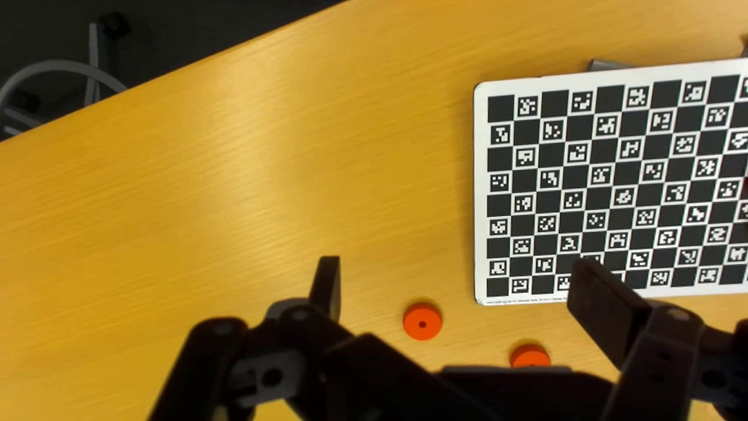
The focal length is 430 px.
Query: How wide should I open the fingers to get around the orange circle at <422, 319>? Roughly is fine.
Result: It measures about 4 centimeters.
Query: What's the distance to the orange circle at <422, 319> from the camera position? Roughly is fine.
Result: Roughly 40 centimeters from the viewpoint.
